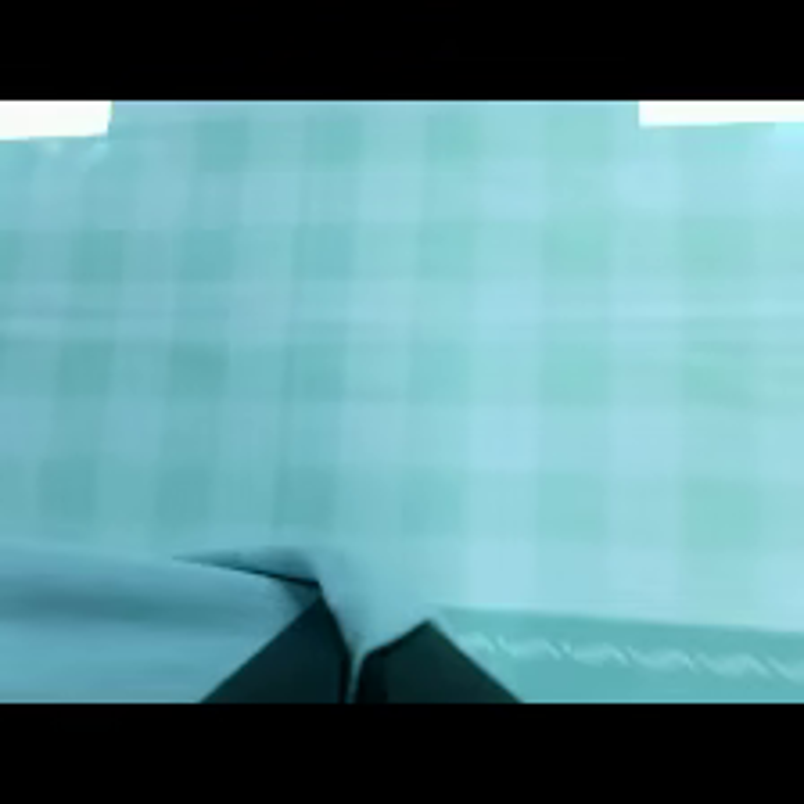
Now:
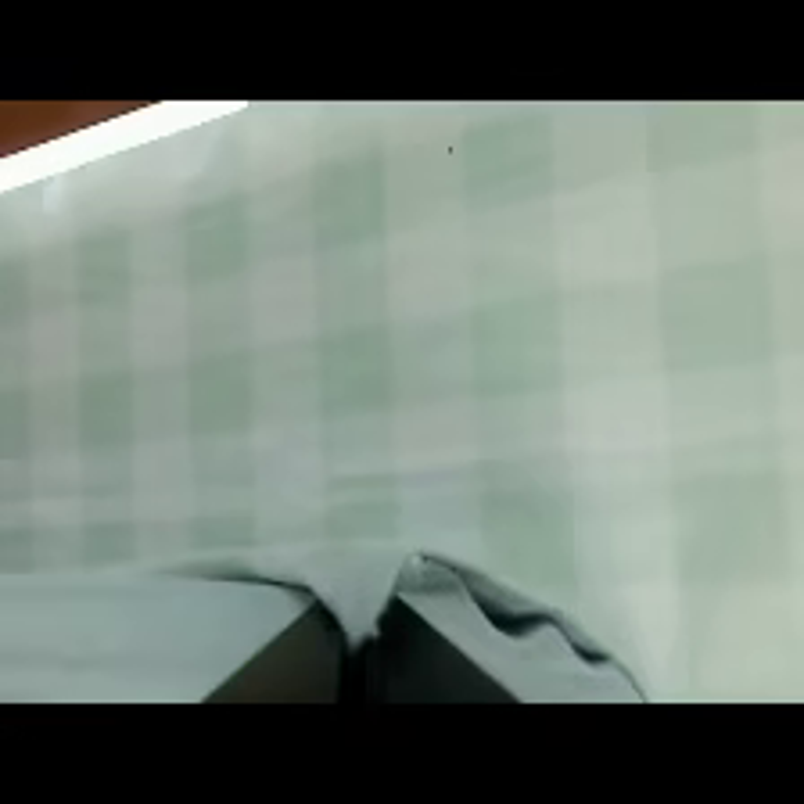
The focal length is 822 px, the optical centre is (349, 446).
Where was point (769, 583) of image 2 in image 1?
[579, 398]
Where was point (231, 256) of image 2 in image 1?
[224, 148]
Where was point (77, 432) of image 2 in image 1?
[60, 263]
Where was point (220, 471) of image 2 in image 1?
[191, 304]
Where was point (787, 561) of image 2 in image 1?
[591, 385]
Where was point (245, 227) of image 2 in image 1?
[240, 129]
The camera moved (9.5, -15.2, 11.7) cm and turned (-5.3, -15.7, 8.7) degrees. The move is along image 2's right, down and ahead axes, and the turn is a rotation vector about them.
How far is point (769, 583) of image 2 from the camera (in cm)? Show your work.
In image 1: (579, 398)
Lens distortion: small
Corrected for the turn = (579, 398) rotated by (5.3, 15.7, -8.7) degrees = (835, 252)
Shift in y = 252 − 583 = -331 px
Pixels from centre = 252 − 446 = -194 px
Depth = (focal length × move down − pixels from centre × move ahead) / shift = (822 × (-15.2) − (-194) × 11.7) / (-331) = (-12494.4 − (-2269.8)) / (-331) = -10224.6 / (-331) = 30.9 cm
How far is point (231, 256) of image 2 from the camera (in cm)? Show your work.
In image 1: (224, 148)
Lens distortion: small
Corrected for the turn = (224, 148) rotated by (5.3, 15.7, -8.7) degrees = (399, 69)
Shift in y = 69 − 256 = -187 px
Pixels from centre = 69 − 446 = -377 px
Depth = (focal length × move down − pixels from centre × move ahead) / shift = (822 × (-15.2) − (-377) × 11.7) / (-187) = (-12494.4 − (-4410.9)) / (-187) = -8083.5 / (-187) = 43.2 cm
